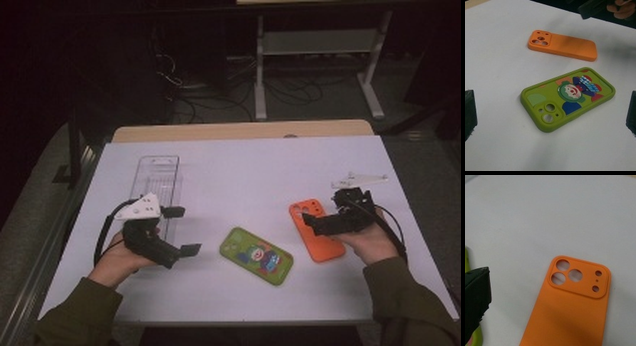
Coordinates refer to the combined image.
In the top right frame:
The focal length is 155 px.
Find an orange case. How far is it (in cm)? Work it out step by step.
Pixel: (563, 44)
Edge pixels: (529, 38), (597, 52)
Apparent size = √((597 − 529)² + (52 − 38)²) = 69 px
Real size ≈ 15.3 cm
Depth = focal length × real size ÷ apparent size = 155 × 15.3 ÷ 69 = 34.4 cm
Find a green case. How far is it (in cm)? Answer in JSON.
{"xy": [568, 98], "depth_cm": 23.7}
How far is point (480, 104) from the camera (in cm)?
22.4
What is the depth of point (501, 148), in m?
0.184
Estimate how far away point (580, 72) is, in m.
0.285
